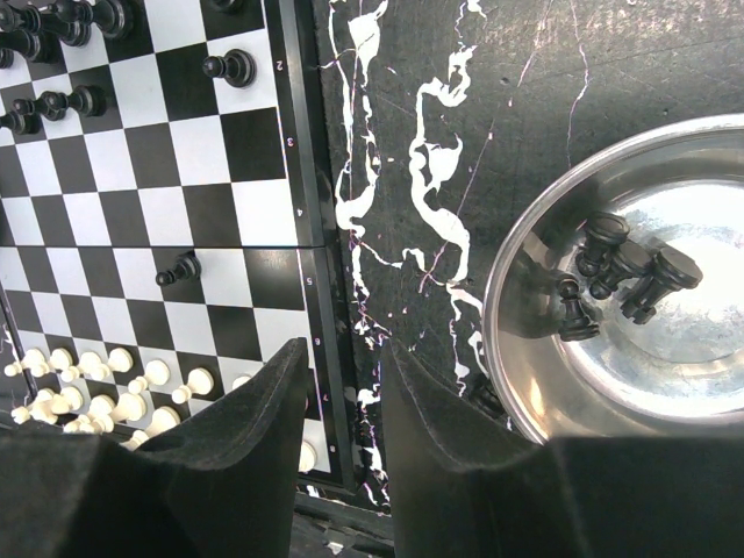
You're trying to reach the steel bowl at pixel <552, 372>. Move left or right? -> My answer: right.
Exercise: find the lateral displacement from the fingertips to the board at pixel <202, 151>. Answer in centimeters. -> It comes to 7.0 centimeters left.
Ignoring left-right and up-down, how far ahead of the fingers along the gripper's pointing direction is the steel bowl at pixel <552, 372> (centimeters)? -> Around 2.5 centimeters to go.
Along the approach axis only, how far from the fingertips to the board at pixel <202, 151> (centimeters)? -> Around 12.6 centimeters forward.
